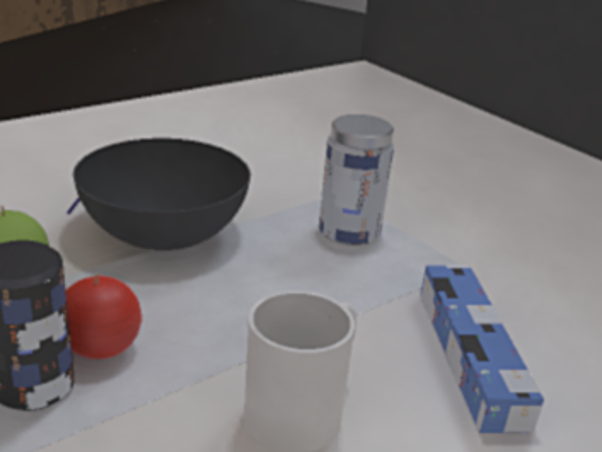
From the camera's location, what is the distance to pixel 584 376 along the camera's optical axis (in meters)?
0.706

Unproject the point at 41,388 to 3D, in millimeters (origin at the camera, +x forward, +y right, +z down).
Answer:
(596, -200, 125)

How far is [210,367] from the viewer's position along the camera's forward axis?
26.49 inches

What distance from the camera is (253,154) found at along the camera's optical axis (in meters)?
1.084

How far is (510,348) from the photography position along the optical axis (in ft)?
2.202

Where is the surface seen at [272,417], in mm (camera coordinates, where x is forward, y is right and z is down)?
(579, -21, 142)

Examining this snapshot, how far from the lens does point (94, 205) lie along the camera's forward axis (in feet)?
2.557

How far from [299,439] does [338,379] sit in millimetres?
57

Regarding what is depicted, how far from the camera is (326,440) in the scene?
598 mm

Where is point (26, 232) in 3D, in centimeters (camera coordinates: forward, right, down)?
(72.9, -25.6, 0.6)

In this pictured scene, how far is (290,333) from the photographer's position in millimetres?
629

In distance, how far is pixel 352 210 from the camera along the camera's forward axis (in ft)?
2.800

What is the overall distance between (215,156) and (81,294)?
12.41 inches

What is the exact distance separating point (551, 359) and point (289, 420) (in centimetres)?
28.0

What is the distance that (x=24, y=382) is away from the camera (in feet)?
1.930

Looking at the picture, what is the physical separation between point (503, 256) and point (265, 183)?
1.011 ft
